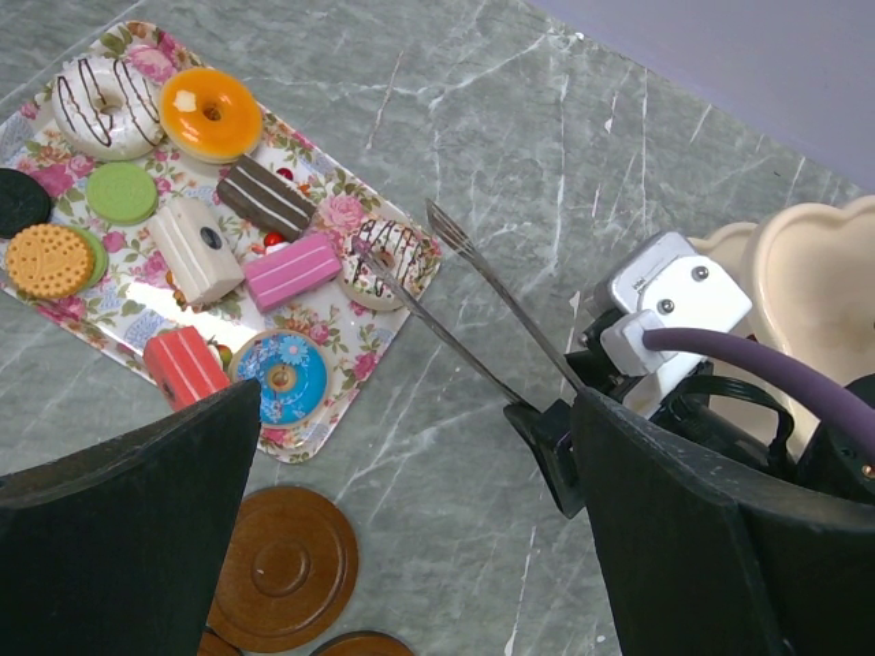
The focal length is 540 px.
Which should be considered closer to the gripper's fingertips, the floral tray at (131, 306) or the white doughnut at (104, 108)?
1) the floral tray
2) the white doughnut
1
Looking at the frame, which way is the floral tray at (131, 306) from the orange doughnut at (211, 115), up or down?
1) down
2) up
1
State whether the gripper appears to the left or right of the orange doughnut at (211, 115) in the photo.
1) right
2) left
1
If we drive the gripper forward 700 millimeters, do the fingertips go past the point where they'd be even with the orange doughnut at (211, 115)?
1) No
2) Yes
2
